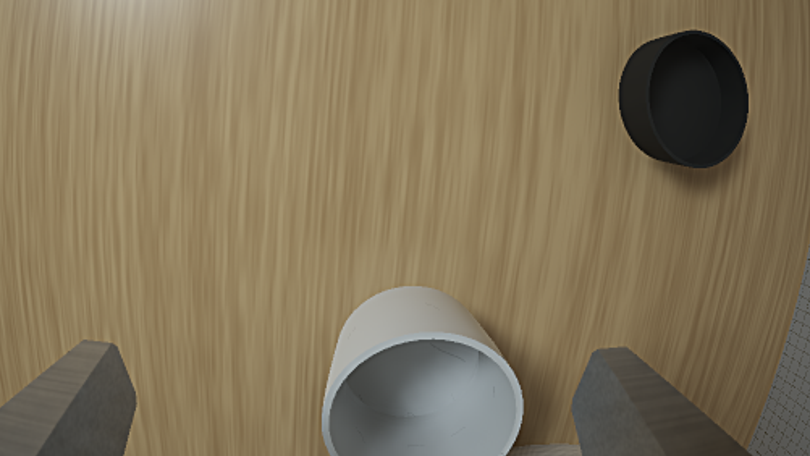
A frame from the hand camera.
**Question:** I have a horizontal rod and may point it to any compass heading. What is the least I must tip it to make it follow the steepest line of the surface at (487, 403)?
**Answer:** 87°

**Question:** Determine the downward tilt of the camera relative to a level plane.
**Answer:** 77°

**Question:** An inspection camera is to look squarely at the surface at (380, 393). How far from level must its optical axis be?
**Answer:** 90°

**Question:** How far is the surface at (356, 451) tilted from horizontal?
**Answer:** 88°

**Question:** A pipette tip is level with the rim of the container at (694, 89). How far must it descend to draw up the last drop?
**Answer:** 1.5 cm

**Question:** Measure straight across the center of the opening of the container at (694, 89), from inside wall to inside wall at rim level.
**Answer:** 4.5 cm

